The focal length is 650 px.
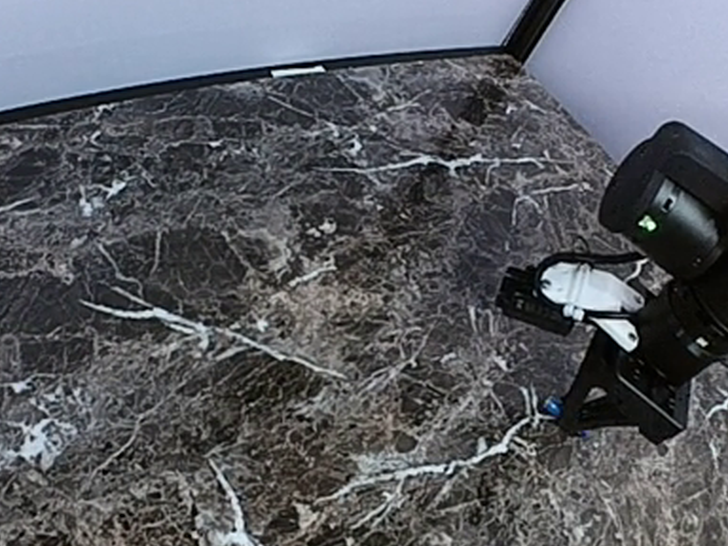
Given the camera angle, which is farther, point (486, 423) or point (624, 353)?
point (486, 423)

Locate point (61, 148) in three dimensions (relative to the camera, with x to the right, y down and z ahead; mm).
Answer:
(-215, -90, 426)

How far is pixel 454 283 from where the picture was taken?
0.506 m

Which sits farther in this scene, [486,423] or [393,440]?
[486,423]

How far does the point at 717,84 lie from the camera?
2.304ft

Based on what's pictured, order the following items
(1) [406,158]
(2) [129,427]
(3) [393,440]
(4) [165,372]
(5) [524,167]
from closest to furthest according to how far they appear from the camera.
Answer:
1. (2) [129,427]
2. (4) [165,372]
3. (3) [393,440]
4. (1) [406,158]
5. (5) [524,167]

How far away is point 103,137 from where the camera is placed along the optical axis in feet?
1.471

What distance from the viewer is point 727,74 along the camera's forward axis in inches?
27.14

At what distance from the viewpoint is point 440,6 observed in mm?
712

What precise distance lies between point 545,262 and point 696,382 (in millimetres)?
286

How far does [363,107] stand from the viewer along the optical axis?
60.4 centimetres

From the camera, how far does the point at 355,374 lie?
16.41 inches

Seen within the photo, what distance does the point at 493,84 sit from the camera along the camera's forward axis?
2.447 ft

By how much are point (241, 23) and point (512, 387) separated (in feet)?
1.252

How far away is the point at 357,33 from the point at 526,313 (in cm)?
38.7

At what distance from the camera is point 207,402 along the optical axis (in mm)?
362

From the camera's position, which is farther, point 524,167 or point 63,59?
point 524,167

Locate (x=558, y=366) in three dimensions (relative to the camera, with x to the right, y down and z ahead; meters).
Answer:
(0.155, 0.073, 0.499)

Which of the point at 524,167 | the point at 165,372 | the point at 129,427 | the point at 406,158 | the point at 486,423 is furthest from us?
the point at 524,167

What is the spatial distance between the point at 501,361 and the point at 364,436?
0.137 meters

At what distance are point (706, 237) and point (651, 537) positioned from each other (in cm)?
24.9

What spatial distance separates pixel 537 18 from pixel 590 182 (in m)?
0.285

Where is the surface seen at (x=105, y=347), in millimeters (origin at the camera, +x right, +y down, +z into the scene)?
(-148, 44, 353)
